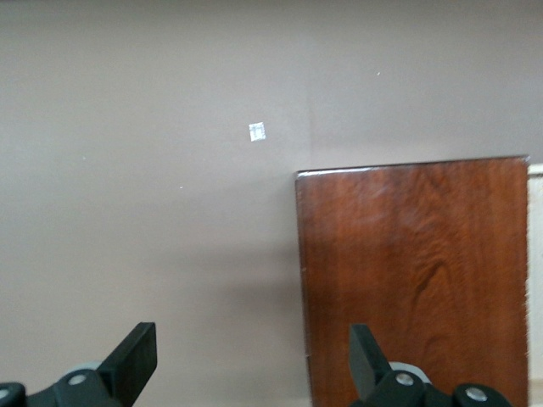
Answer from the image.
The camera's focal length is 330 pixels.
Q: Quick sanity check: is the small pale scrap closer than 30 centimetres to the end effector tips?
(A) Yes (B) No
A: B
